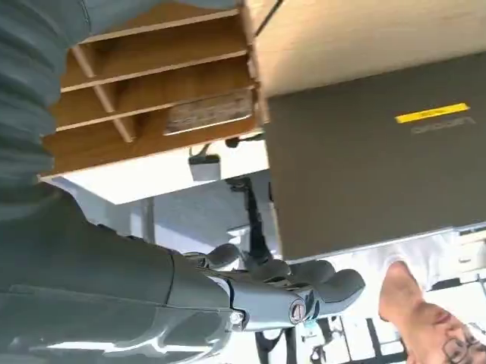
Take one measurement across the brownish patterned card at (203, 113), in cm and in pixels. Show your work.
Real size ≈ 5.7 cm
Opposite edges: (166, 122), (253, 101)
Size in pixels = √((253 - 166)² + (122 - 101)²) = 89 px
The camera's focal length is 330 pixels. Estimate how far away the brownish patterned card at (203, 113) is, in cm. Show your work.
Depth = focal length × real size / size in pixels = 330 × 5.7 / 89 = 21.1 cm
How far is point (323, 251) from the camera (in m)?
0.25
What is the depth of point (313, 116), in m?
0.38
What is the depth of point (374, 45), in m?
0.38
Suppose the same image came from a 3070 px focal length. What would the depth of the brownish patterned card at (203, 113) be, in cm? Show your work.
Depth = focal length × real size / size in pixels = 3070 × 5.7 / 89 = 196.6 cm
